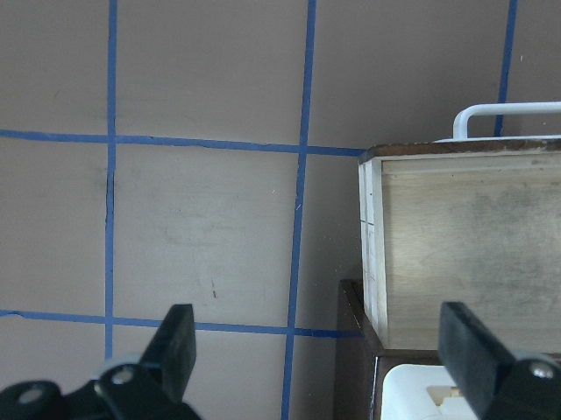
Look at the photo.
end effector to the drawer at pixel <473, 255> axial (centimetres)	23
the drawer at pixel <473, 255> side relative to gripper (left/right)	right
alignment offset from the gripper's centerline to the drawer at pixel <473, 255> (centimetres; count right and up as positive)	16, -5
